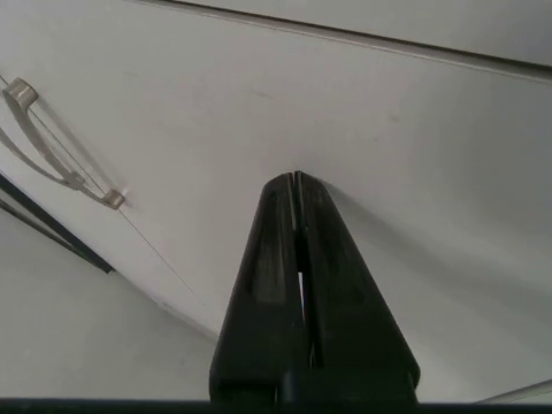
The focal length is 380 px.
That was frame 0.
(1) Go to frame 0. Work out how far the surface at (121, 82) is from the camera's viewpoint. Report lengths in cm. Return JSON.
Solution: {"answer_cm": 15.5}
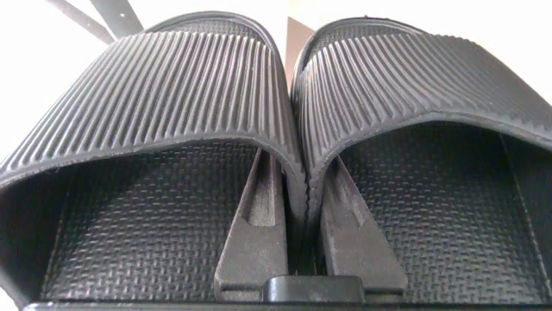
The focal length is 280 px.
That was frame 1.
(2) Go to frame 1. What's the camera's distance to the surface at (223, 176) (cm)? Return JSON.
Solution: {"answer_cm": 11.0}
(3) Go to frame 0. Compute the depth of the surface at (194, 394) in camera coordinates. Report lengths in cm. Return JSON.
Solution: {"answer_cm": 78.2}
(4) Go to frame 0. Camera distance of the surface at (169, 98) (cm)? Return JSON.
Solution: {"answer_cm": 14.4}
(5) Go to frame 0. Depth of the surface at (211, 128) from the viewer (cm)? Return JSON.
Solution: {"answer_cm": 14.6}
